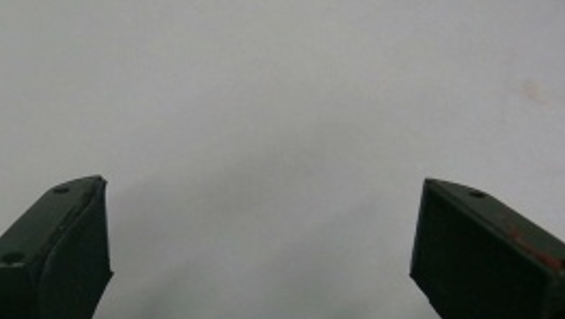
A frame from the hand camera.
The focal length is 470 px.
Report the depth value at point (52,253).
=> The camera is 6.6 cm from point (52,253).
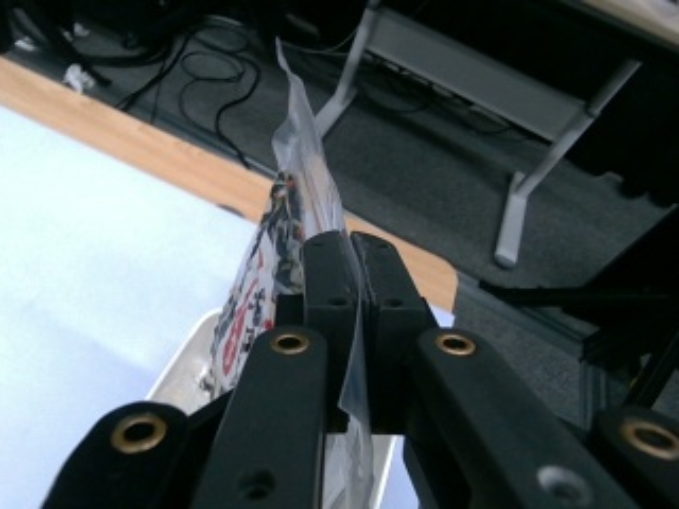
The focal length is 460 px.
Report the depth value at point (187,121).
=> The camera is 142.8 cm from point (187,121).
